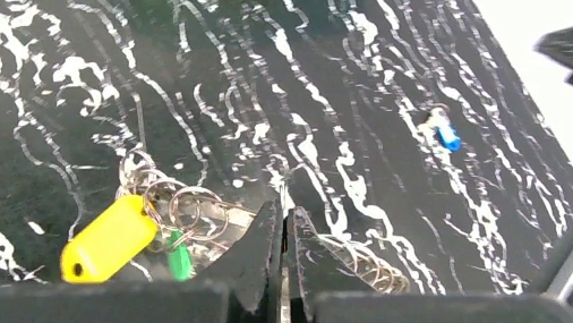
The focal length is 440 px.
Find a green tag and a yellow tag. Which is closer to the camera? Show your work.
Green tag: at (180, 258), depth ≈ 30.9 cm
Yellow tag: at (122, 230), depth ≈ 27.4 cm
Compare the depths: 27.4 < 30.9
Answer: yellow tag
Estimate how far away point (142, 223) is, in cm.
28.0
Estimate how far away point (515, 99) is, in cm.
62.5
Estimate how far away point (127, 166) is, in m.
0.31
